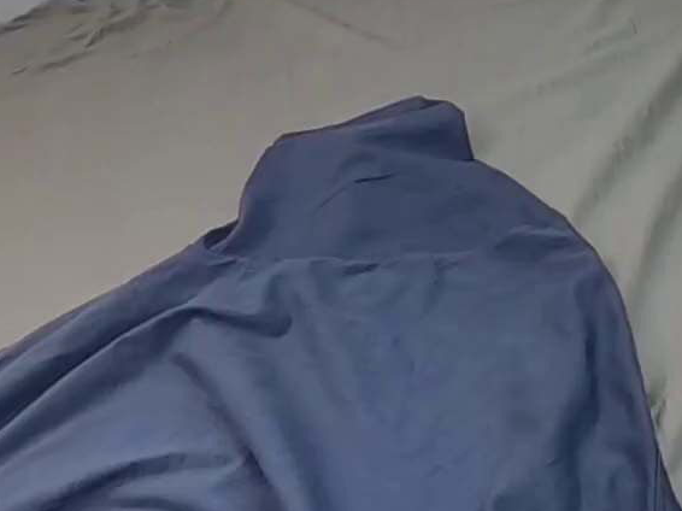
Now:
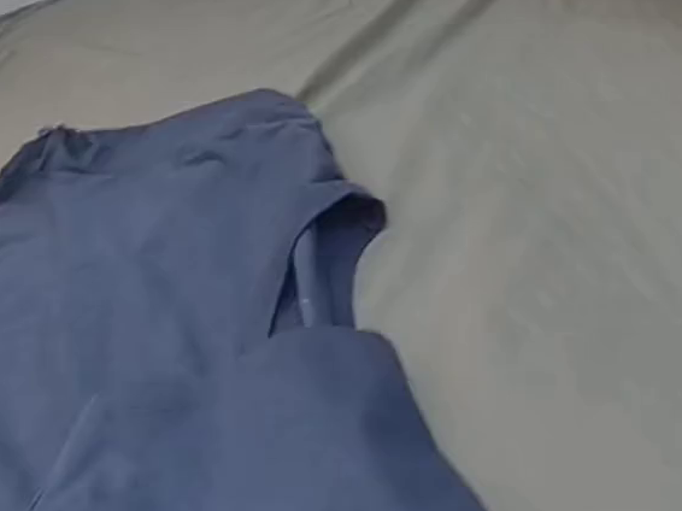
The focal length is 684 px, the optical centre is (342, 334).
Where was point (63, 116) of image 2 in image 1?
[302, 110]
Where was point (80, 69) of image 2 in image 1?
[315, 44]
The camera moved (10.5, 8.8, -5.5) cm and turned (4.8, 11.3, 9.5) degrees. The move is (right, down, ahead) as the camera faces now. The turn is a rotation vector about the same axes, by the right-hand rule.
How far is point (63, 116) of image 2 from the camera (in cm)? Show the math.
In image 1: (302, 110)
Lens distortion: too large to triangulate
Depth by eye ~ 64.0 cm
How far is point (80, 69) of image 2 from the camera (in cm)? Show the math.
In image 1: (315, 44)
Lens distortion: too large to triangulate
Depth by eye ~ 75.4 cm
